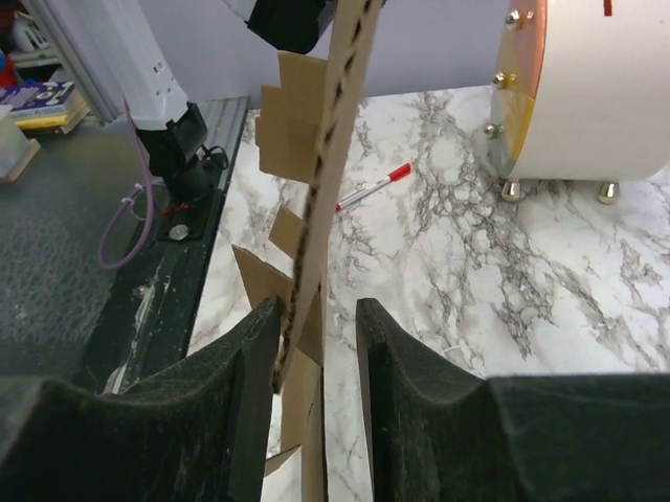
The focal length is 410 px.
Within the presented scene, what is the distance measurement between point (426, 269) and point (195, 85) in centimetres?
62.3

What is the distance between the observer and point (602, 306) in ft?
1.50

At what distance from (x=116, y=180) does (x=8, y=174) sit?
0.706 feet

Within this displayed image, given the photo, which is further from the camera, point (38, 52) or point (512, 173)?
point (38, 52)

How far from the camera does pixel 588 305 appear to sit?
460mm

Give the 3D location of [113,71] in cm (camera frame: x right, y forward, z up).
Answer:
(-26.3, 48.1, 21.4)

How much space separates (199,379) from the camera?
7.6cm

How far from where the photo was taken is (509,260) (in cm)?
51.1

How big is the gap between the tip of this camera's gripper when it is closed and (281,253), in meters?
0.42

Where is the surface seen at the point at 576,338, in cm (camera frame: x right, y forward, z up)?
(25.6, 43.8, -9.2)

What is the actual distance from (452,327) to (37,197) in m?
0.72

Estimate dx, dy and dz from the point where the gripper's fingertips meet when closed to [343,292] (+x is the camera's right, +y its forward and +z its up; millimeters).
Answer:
(15, 362, -30)

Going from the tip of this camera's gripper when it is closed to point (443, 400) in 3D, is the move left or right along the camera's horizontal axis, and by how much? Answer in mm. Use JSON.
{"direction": "right", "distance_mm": 18}

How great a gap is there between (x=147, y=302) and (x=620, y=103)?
591mm

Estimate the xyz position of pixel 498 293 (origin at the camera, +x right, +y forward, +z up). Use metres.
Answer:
(0.190, 0.484, -0.048)

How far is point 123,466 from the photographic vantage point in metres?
0.04

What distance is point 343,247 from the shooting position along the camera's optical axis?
0.56 m

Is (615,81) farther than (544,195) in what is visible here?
No

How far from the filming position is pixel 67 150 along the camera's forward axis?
2.618 feet

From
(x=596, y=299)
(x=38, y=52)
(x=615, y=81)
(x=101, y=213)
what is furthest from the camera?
(x=38, y=52)

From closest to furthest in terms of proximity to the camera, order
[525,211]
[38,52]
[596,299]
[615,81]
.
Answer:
[615,81] → [596,299] → [525,211] → [38,52]

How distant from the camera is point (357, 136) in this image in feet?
2.35

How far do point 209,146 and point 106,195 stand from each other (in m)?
0.19

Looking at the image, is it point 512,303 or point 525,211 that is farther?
point 525,211

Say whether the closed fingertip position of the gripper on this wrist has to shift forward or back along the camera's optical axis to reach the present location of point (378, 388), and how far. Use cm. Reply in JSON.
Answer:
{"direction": "back", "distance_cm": 7.5}

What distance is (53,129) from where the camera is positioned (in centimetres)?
81.7

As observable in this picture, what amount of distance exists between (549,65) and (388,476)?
0.45 m
